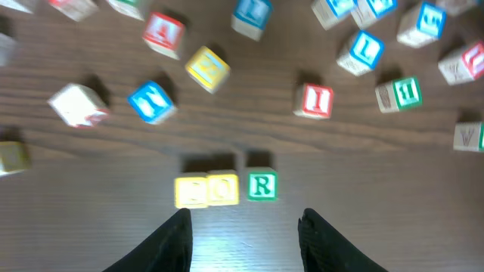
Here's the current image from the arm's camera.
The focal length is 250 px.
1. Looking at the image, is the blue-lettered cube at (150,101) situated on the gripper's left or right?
left
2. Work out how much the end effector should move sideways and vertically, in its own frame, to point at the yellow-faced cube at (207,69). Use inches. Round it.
left 1 in, up 1 in
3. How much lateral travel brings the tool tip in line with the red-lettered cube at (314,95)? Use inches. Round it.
right 3 in
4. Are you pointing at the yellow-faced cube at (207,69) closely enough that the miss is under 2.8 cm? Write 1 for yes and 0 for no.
0
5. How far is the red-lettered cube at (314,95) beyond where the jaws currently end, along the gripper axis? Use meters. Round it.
0.17 m
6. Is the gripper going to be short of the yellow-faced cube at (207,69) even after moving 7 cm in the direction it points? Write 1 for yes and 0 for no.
1
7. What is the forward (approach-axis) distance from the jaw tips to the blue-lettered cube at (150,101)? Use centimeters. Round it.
16 cm
